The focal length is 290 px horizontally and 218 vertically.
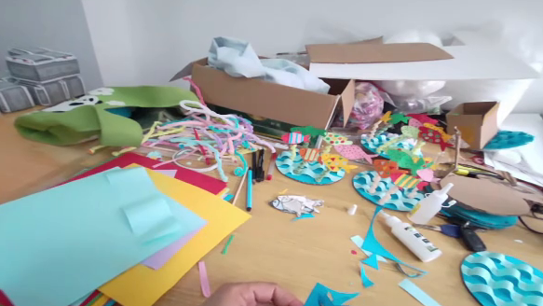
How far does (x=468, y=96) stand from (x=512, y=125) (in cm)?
20.9

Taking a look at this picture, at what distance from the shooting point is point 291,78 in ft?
1.951

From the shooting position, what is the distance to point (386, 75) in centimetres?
66.9

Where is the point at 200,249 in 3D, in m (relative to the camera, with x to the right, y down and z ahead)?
(-0.091, 0.166, 0.374)

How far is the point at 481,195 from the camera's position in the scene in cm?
49.7

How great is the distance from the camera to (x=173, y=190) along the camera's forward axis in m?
0.455

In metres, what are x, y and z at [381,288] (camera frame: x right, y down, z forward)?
(0.141, 0.231, 0.360)

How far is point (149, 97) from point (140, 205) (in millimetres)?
318

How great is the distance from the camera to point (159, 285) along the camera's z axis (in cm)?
32.6

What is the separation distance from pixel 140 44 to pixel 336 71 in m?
0.968

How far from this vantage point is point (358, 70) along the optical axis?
26.86 inches

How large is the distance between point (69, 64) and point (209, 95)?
371mm

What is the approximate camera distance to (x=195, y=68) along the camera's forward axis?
2.029 ft

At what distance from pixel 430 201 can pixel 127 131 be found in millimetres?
493

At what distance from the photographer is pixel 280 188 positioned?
1.724ft

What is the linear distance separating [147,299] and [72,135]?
43.1 cm

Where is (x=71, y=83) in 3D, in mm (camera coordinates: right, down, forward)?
(-493, -226, 748)

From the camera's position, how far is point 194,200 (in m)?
0.443
